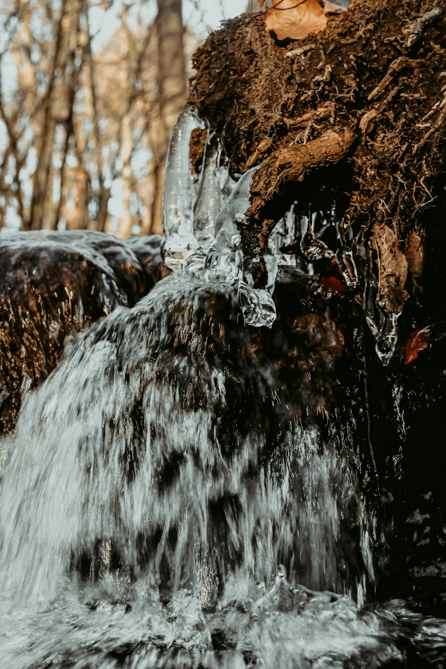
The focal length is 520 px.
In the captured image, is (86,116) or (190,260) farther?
(86,116)

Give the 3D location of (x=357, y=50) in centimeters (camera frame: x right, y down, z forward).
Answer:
(57, -122, 224)

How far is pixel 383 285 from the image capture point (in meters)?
2.02

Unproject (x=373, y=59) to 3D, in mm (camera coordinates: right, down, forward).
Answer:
(639, -1167, 2221)

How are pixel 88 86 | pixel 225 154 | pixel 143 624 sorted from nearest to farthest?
pixel 143 624
pixel 225 154
pixel 88 86

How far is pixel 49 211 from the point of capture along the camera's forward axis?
379 inches

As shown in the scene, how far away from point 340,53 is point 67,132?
6925mm

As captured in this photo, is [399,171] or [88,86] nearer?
[399,171]

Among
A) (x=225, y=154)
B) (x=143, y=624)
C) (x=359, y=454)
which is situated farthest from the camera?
(x=225, y=154)

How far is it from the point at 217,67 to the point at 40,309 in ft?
5.26

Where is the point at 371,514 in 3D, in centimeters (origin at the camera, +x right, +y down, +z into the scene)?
(55, 66, 193)

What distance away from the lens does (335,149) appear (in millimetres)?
2135

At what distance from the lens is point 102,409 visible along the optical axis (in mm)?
2180

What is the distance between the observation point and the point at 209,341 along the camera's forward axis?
7.03 feet

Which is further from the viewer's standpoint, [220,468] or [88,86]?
[88,86]

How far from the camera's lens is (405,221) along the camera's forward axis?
2041mm

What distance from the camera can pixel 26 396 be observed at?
2.86 metres

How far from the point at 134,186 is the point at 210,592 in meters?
12.6

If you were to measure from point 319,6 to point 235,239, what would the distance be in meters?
1.17

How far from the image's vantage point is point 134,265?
3492mm

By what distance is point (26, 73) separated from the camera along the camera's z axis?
364 inches

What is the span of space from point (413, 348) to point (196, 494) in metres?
0.99

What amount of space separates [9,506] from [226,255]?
1430 millimetres
